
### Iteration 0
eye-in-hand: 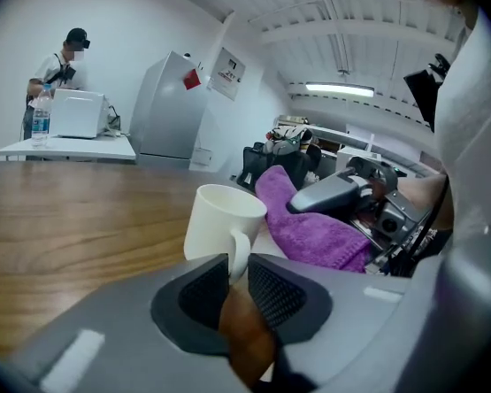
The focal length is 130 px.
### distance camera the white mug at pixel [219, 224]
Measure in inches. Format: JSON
{"answer_in": 4.5}

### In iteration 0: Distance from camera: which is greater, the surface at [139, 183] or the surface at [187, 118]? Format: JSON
{"answer": "surface at [187, 118]"}

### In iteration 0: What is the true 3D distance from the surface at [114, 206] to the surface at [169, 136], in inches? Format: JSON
{"answer_in": 41.8}


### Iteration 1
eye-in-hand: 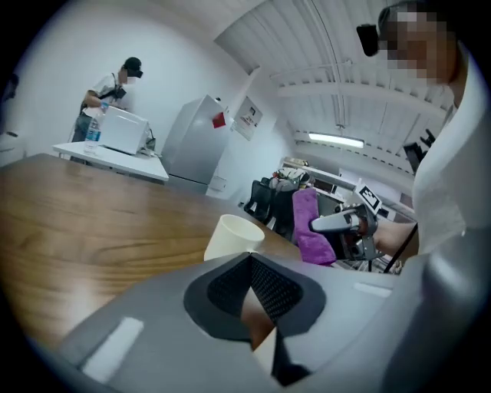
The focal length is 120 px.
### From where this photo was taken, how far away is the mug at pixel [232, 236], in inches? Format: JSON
{"answer_in": 6.1}

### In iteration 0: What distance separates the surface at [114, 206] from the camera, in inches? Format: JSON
{"answer_in": 7.0}

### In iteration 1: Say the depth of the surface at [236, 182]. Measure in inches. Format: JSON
{"answer_in": 86.6}

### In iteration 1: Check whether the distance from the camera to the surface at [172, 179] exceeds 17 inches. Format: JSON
{"answer": true}

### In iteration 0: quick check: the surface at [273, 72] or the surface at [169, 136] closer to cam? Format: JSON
{"answer": "surface at [169, 136]"}

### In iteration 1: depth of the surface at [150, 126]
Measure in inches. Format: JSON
{"answer_in": 42.1}

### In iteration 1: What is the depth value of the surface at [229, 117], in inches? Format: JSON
{"answer_in": 46.9}

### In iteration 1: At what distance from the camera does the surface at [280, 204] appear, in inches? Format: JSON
{"answer_in": 52.4}

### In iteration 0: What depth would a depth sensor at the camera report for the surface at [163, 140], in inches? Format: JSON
{"answer_in": 37.6}

